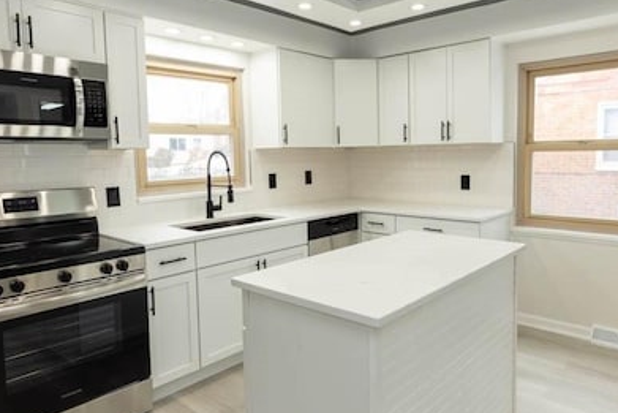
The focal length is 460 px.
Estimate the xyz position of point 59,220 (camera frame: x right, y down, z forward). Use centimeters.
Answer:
(-141, 8, 274)

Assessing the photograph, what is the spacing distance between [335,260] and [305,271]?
224 millimetres

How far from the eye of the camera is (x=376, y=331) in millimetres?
1404

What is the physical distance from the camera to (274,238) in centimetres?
324

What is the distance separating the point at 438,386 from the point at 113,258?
1.67 meters

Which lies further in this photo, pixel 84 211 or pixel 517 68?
pixel 517 68

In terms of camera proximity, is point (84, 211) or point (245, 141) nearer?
point (84, 211)

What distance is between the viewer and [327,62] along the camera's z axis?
159 inches

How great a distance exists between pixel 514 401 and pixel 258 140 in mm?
2586

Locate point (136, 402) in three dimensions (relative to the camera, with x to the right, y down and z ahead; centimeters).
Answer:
(-90, 103, 255)

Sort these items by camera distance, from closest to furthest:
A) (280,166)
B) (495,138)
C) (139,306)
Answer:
1. (139,306)
2. (495,138)
3. (280,166)

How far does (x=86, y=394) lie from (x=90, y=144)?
1376 millimetres

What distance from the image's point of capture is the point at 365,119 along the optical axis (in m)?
4.05

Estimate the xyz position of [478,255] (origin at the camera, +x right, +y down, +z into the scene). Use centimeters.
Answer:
(78, 22, 206)

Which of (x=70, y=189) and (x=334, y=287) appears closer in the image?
(x=334, y=287)

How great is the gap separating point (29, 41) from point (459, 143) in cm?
287

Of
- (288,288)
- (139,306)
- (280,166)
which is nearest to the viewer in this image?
(288,288)

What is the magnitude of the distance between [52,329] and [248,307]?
3.48 feet

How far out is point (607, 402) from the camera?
8.13 feet

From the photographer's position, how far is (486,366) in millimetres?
2069

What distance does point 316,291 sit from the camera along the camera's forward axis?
5.25 ft

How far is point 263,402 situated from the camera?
1.78 metres

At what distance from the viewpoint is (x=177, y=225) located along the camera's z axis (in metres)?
3.18
